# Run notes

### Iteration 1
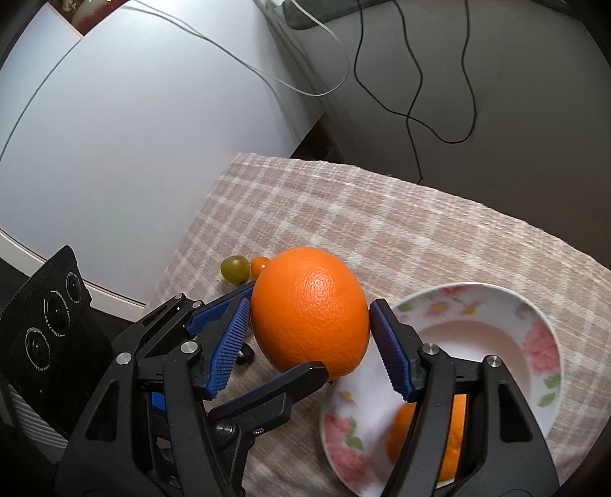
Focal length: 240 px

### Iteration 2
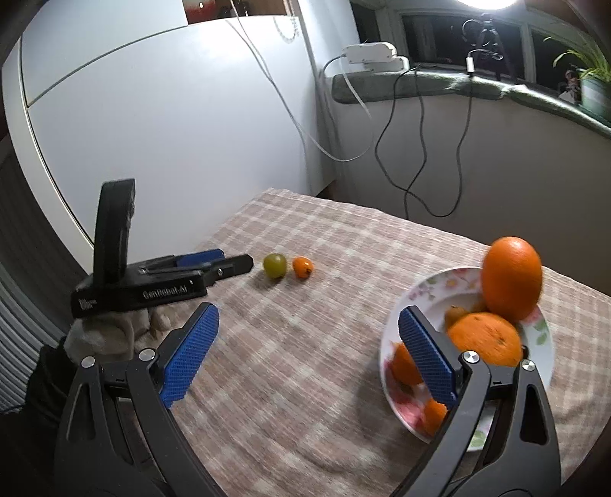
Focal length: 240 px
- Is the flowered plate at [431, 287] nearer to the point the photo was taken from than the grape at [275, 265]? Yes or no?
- Yes
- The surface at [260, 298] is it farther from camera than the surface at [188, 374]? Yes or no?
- Yes
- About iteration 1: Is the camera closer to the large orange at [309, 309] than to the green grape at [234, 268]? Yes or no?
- Yes
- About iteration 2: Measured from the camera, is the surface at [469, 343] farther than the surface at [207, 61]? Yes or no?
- No
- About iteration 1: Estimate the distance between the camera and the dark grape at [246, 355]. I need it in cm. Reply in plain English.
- Its depth is about 21.0 cm.
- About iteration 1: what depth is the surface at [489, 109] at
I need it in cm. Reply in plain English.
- Its depth is about 27.6 cm.
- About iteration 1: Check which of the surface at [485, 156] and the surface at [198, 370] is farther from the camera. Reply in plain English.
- I think the surface at [485, 156].
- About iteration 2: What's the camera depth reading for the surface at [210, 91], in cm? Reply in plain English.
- 34.4 cm, roughly.
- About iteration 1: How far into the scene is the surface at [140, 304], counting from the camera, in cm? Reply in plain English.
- Close to 37.0 cm.
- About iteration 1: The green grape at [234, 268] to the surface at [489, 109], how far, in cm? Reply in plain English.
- My estimate is 48.7 cm.
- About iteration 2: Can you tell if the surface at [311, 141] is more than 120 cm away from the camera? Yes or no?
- No
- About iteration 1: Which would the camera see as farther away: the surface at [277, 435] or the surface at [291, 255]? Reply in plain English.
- The surface at [277, 435] is further.
